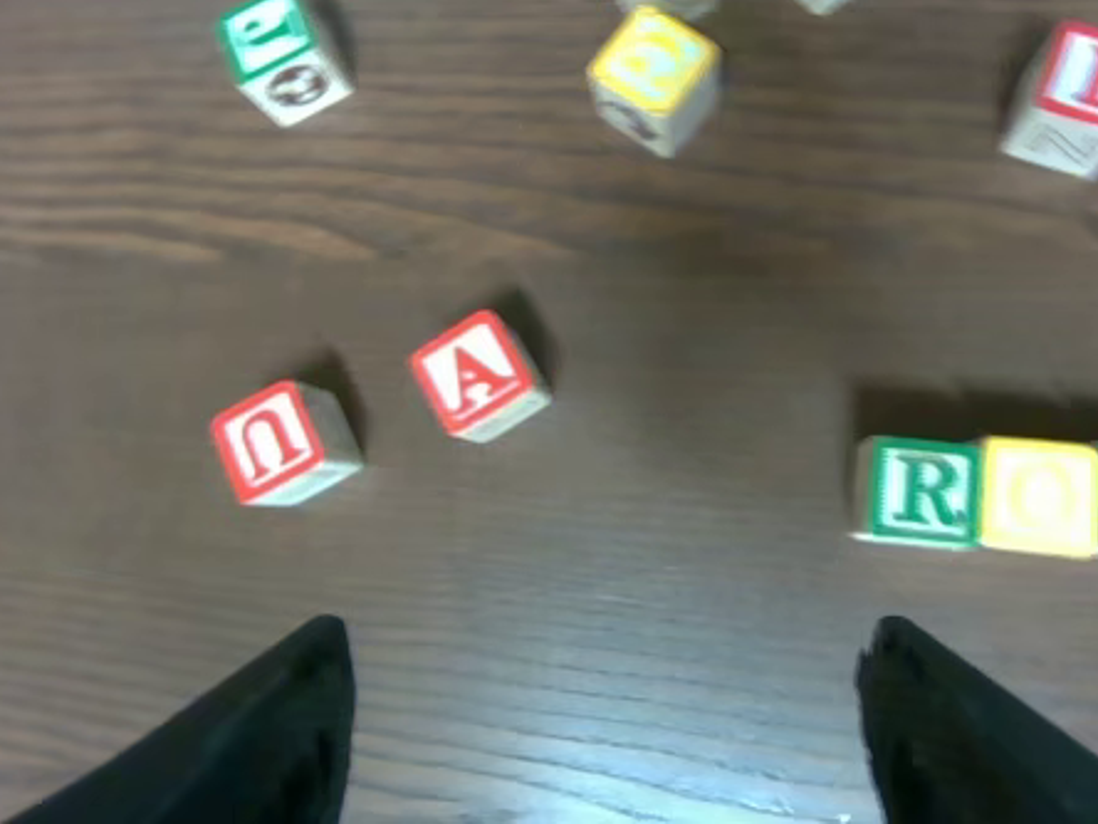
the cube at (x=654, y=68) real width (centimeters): 4.1
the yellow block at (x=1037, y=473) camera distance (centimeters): 21.9
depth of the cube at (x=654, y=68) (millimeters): 254
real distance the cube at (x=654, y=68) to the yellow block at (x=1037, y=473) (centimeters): 16.5
